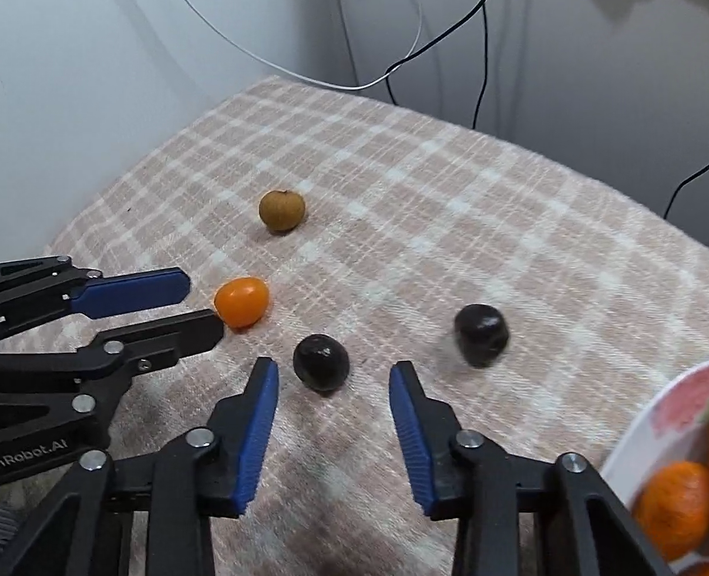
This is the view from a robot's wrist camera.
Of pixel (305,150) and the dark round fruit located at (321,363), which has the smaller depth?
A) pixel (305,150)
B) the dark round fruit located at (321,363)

B

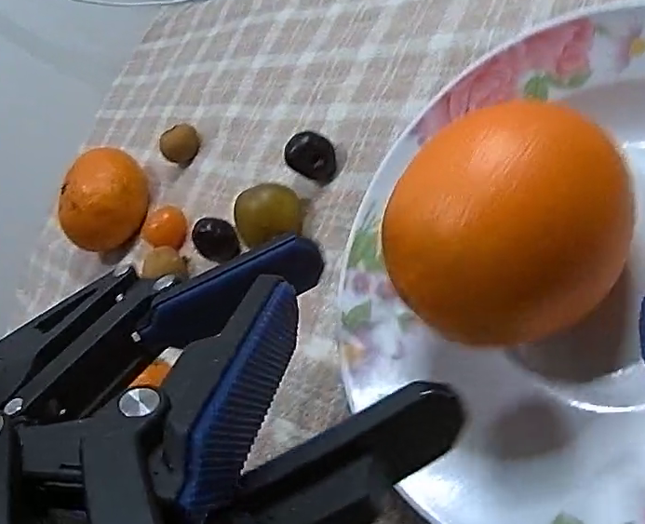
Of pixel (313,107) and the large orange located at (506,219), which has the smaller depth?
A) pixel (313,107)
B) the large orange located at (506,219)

B

